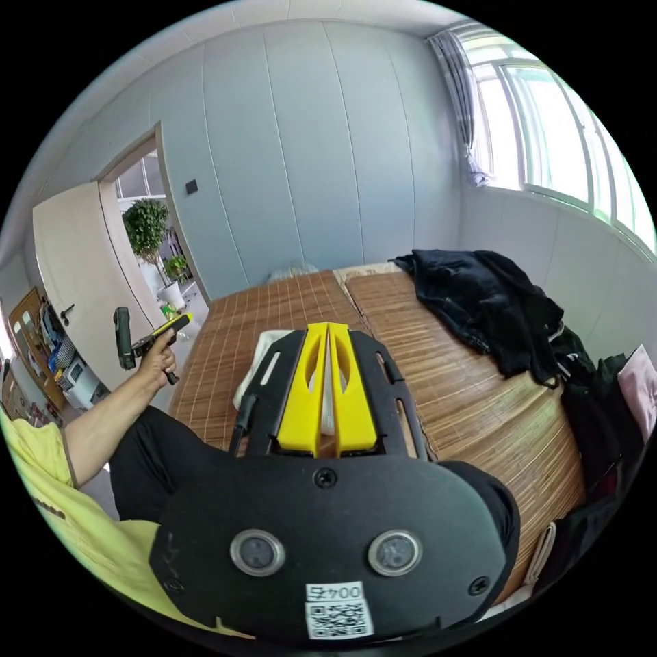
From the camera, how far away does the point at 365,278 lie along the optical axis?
3.508ft

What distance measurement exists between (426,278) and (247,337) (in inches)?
36.73

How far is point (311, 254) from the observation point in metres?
1.695

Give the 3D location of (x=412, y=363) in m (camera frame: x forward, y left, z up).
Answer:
(0.568, -0.258, -0.094)

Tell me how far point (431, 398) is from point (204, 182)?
6.672 feet

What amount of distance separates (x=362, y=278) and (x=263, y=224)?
1056mm

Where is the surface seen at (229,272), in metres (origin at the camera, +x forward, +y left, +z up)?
(1.617, 0.964, 0.581)

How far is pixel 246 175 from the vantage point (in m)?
1.140

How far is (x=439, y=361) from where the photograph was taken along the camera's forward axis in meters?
0.555

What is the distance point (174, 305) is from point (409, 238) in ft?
10.877

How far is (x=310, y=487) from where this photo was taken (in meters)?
0.043

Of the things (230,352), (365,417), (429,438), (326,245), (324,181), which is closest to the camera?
(365,417)

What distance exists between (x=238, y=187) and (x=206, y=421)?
1.669 meters

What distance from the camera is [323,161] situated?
1.203m

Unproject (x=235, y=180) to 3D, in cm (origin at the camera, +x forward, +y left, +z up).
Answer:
(113.7, 78.0, 124.6)

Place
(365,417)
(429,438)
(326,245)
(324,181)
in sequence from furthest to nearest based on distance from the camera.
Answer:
(326,245)
(324,181)
(429,438)
(365,417)

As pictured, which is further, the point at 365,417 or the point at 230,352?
the point at 230,352

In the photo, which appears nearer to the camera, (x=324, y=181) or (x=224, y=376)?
(x=224, y=376)

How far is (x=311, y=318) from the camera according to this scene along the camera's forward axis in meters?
0.826

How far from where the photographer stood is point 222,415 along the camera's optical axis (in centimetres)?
49.9

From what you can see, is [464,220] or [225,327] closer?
[225,327]

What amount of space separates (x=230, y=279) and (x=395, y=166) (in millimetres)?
1895

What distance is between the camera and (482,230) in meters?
1.428
